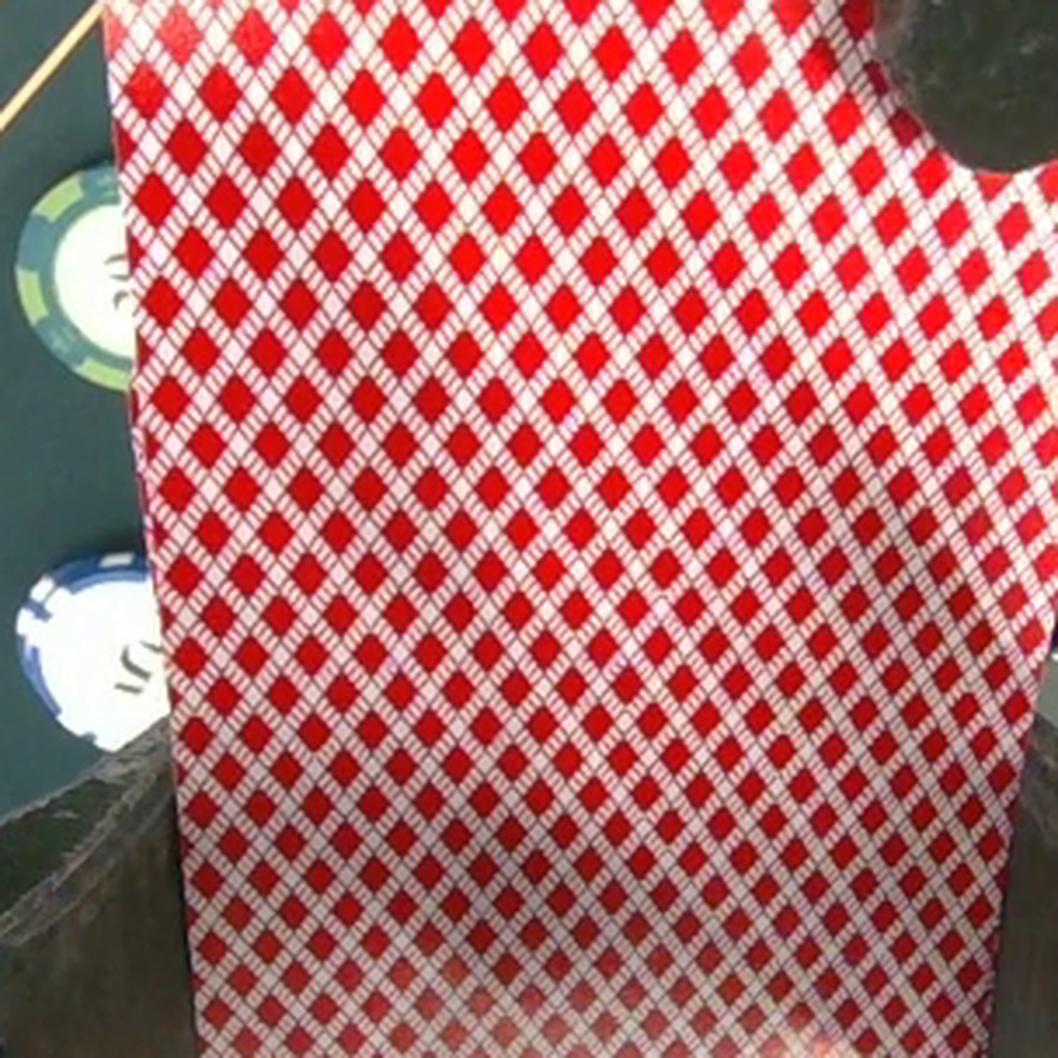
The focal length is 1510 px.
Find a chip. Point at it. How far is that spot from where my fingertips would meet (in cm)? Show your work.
Where the fingertips would meet: at (618, 699), depth ≈ 14.9 cm
Chip: at (78, 231), depth ≈ 25.3 cm
Ahead = object depth − fingertip depth = 25.3 − 14.9 = 10.4 cm
Right of the fingertips ≈ -9.2 cm
Down from the fingertips ≈ -6.7 cm
Distance = √(ahead² + right² + down²) = √(10.4² + (-9.2)² + (-6.7)²) = 15.4 cm
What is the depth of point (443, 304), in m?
0.094
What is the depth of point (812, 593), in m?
0.105
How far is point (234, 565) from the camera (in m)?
0.100
